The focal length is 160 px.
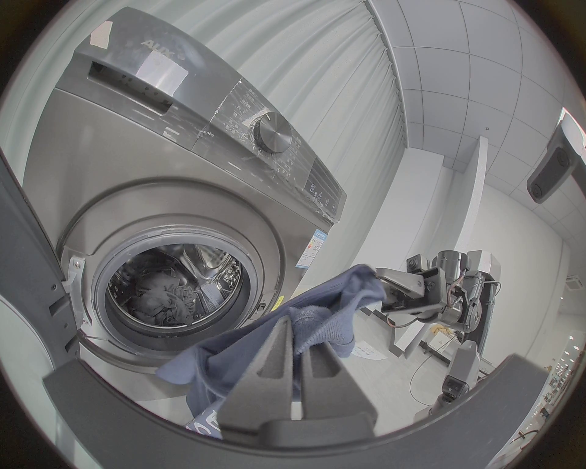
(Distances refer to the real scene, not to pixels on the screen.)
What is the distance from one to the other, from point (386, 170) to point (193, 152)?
2475mm

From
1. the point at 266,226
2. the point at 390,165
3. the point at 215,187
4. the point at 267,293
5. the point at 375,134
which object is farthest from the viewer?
the point at 390,165

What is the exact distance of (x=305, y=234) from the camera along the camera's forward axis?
1.185 feet

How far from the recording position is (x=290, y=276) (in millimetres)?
397

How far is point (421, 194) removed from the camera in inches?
81.86

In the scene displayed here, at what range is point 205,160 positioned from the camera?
16.5cm

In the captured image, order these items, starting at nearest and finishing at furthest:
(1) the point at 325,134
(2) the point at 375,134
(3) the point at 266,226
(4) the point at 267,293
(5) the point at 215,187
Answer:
(5) the point at 215,187 → (3) the point at 266,226 → (4) the point at 267,293 → (1) the point at 325,134 → (2) the point at 375,134

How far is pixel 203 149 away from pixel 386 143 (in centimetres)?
226.8

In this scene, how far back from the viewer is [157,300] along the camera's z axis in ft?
1.053

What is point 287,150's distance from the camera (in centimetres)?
23.3

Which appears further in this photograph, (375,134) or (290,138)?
(375,134)

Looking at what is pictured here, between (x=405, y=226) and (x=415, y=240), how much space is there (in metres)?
0.283

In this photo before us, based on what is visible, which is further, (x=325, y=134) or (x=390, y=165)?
(x=390, y=165)

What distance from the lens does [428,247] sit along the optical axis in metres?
1.983

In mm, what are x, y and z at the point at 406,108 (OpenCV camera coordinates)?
(1655, -1823, 1601)

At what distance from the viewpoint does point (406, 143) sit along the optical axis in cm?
221.7

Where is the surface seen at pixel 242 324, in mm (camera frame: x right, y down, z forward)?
(-128, 230, 356)

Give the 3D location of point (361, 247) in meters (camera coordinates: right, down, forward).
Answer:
(1.129, 0.228, 2.459)

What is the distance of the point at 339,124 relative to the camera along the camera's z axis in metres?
0.994

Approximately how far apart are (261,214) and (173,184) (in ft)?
0.464

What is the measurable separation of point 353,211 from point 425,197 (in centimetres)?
150.3

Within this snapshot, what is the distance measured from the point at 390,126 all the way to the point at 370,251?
1833mm

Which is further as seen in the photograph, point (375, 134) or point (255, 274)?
point (375, 134)
